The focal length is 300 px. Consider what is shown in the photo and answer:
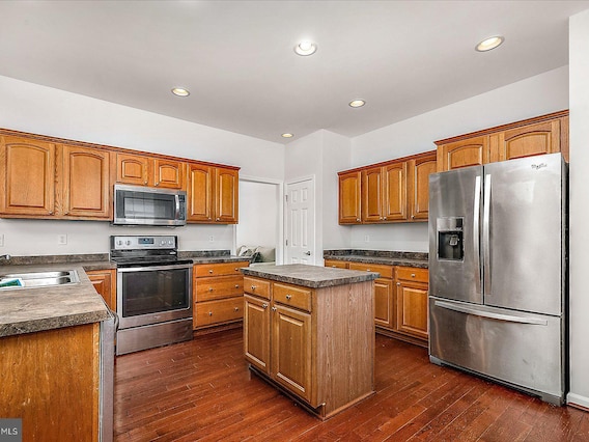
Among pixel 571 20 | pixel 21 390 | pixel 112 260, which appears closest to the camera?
pixel 21 390

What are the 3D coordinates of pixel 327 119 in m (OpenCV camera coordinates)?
(0.45, -1.40, 4.24)

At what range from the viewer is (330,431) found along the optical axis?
1.92 meters

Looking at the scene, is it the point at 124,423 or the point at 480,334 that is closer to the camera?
the point at 124,423

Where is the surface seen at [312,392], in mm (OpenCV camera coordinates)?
(116, 1130, 2015)

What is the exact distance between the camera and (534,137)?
8.98ft

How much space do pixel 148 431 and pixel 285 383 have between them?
3.05ft

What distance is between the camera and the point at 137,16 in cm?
214

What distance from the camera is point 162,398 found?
2.24 meters

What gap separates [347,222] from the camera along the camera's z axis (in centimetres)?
467

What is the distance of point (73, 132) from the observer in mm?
3342

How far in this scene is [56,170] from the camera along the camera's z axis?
2.97 m

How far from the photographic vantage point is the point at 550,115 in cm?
266

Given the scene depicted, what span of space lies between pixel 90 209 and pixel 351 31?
3.04 metres

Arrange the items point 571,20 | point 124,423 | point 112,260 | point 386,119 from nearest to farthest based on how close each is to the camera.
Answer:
point 124,423, point 571,20, point 112,260, point 386,119

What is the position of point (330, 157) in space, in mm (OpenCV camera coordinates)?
(547, -991, 4754)

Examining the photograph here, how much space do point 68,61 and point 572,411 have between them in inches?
193

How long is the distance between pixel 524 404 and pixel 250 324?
213 centimetres

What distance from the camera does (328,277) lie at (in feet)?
7.08

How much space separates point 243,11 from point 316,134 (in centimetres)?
268

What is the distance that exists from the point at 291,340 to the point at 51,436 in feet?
4.64

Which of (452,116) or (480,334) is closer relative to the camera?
(480,334)

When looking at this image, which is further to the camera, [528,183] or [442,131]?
[442,131]
